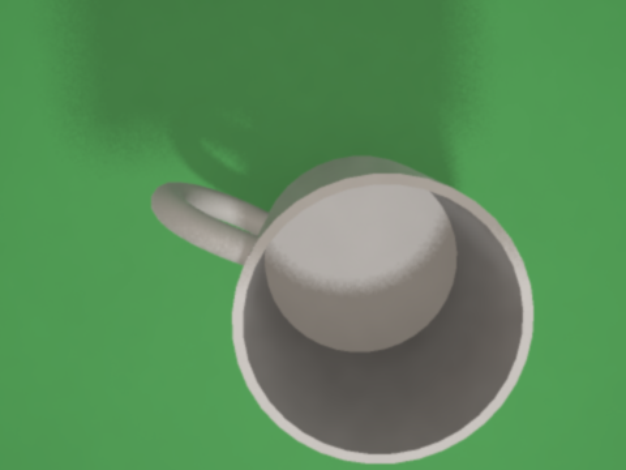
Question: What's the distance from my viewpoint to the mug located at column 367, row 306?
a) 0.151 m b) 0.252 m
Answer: b)

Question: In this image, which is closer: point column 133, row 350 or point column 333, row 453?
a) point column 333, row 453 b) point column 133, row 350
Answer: a)

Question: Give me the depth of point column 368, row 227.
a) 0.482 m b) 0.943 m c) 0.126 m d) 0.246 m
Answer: d)

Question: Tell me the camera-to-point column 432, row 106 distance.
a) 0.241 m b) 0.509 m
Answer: a)

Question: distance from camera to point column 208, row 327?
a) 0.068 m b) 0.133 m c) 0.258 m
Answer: c)

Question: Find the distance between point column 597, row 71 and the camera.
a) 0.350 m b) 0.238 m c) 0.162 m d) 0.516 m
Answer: b)

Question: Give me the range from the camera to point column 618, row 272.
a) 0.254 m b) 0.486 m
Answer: a)

